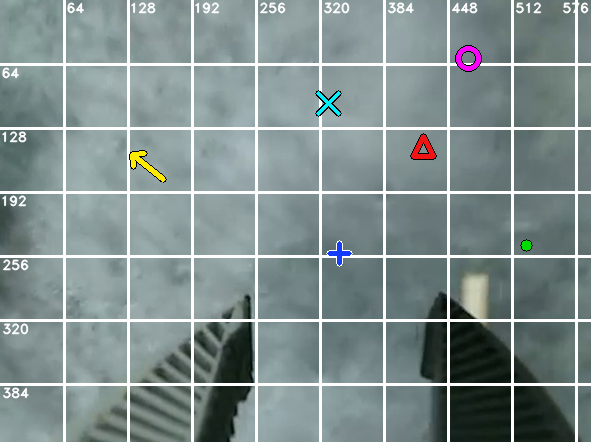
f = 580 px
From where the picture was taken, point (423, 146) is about 15.2 centimetres away.
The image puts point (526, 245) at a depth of 14.8 centimetres.
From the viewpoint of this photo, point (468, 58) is 15.2 centimetres away.
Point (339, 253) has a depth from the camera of 15.2 centimetres.
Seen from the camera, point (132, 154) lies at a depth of 15.6 centimetres.
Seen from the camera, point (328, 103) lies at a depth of 15.4 centimetres.
